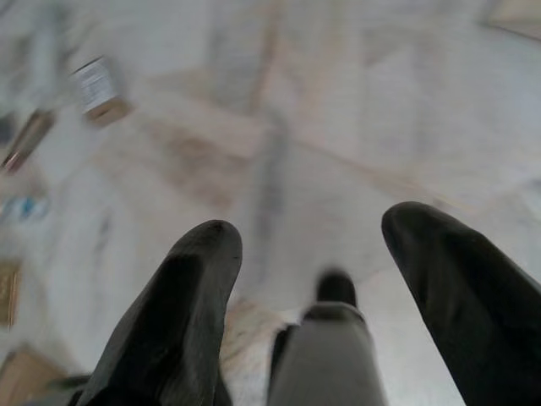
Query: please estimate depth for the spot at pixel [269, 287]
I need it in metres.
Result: 0.633 m
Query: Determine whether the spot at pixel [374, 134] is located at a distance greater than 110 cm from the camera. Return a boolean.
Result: false
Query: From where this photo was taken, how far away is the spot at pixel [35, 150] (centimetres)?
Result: 81.0 cm
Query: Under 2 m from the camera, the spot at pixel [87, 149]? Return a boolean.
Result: true
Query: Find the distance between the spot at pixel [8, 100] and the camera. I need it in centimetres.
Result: 83.6 cm
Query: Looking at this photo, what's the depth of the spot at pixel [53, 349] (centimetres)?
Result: 76.7 cm
